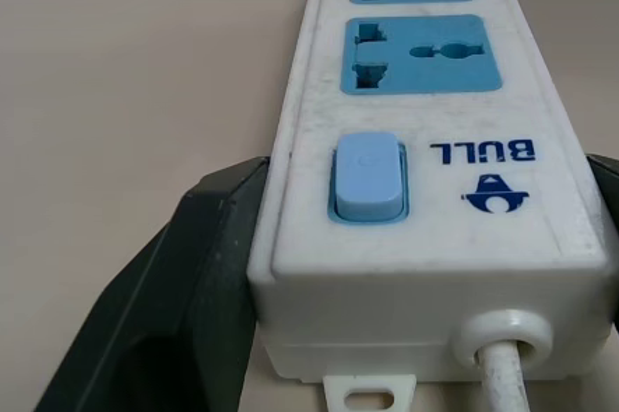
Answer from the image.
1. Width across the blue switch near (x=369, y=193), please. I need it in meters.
0.011 m
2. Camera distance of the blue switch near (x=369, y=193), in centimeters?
8.3 cm
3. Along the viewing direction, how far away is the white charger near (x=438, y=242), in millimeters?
80 mm
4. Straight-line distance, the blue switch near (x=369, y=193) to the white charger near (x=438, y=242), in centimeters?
1.2 cm
